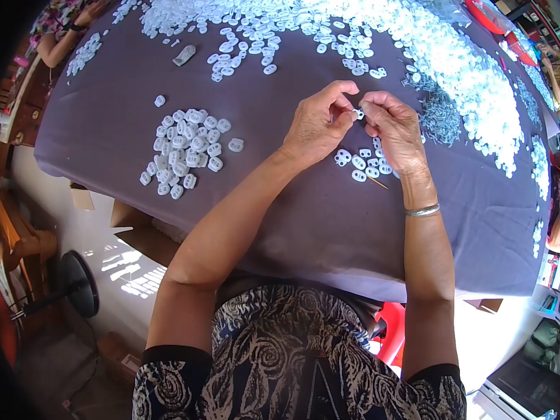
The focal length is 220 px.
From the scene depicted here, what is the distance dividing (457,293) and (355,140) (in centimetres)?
39.5

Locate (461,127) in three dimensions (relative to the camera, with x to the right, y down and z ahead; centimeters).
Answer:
(35.6, -17.1, 29.3)

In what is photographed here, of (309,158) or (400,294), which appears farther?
(400,294)

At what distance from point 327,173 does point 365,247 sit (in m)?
0.125

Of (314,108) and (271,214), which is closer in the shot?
(314,108)

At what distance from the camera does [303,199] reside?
0.990 ft

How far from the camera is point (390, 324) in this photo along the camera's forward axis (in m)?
0.367

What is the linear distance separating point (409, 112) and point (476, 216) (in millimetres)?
276

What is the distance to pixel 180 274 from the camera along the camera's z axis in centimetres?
24.8

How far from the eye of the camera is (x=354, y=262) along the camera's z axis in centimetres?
30.6

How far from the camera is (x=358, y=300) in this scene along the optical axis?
0.391 meters

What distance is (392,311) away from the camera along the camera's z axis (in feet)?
1.253

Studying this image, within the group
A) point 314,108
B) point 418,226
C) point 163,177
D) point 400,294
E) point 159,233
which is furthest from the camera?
point 159,233

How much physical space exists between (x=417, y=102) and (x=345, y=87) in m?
0.177

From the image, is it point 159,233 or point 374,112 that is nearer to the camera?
point 374,112

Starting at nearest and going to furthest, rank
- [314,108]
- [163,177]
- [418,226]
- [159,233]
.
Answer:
1. [314,108]
2. [418,226]
3. [163,177]
4. [159,233]

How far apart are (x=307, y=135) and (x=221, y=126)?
0.139m

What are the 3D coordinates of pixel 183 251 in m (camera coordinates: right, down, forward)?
(-0.127, 0.053, 0.258)

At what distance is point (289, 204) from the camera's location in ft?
0.988

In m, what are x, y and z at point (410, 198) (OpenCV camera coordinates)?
(0.183, -0.018, 0.264)

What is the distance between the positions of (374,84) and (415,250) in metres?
0.281

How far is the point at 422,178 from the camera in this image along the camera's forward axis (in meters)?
0.240

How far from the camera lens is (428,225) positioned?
249 millimetres
